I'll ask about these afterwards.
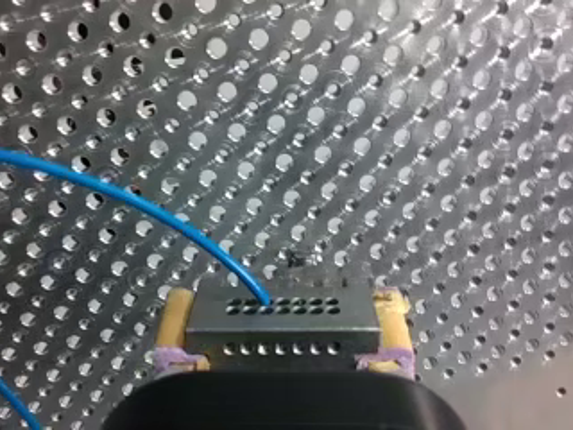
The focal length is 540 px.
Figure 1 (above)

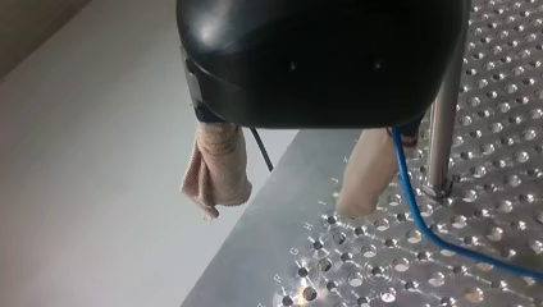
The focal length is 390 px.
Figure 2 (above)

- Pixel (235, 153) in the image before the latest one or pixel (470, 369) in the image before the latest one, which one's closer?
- Pixel (235, 153) in the image before the latest one.
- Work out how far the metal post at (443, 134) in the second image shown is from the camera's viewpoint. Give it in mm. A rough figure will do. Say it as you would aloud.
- Two hundred nine millimetres.
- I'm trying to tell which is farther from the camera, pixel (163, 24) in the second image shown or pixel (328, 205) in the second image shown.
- Pixel (163, 24) in the second image shown.
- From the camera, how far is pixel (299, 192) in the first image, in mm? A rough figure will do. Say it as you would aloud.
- Two hundred ninety-seven millimetres.
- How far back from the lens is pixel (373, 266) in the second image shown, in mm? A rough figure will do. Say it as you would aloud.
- Two hundred thirty-three millimetres.
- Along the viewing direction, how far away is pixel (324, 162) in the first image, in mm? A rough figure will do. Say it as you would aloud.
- Two hundred ninety-two millimetres.
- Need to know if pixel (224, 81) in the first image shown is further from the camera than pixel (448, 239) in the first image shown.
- No.
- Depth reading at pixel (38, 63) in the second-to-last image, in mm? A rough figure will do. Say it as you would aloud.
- Two hundred sixty-five millimetres.
